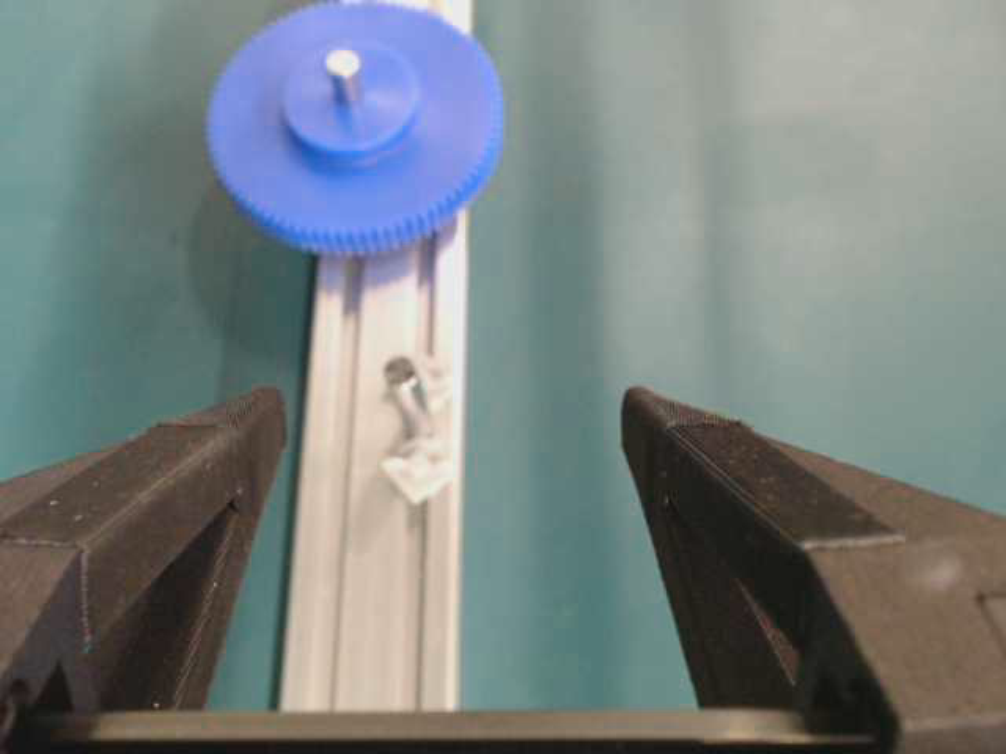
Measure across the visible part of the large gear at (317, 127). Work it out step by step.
True size ≈ 12.3 cm
Opposite edges: (207, 122), (501, 137)
Size in the image = √((501 − 207)² + (137 − 122)²) = 294 px
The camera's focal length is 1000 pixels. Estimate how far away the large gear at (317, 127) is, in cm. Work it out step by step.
Distance from the camera = focal length × true size ÷ size in the image = 1000 × 12.3 ÷ 294 = 41.8 cm
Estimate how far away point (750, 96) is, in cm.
47.9
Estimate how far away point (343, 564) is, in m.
0.374
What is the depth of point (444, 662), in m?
0.360
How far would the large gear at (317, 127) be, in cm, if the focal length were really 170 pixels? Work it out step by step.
Distance from the camera = focal length × true size ÷ size in the image = 170 × 12.3 ÷ 294 = 7.1 cm
